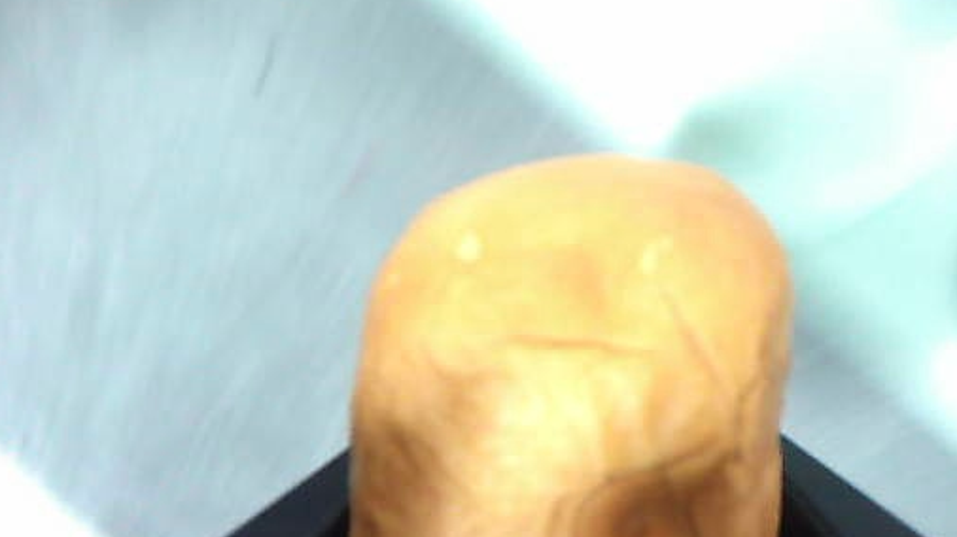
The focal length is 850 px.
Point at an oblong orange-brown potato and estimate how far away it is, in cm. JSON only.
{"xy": [579, 328], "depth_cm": 7.6}
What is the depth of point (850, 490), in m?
0.099
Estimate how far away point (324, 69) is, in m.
0.264
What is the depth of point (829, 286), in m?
0.199
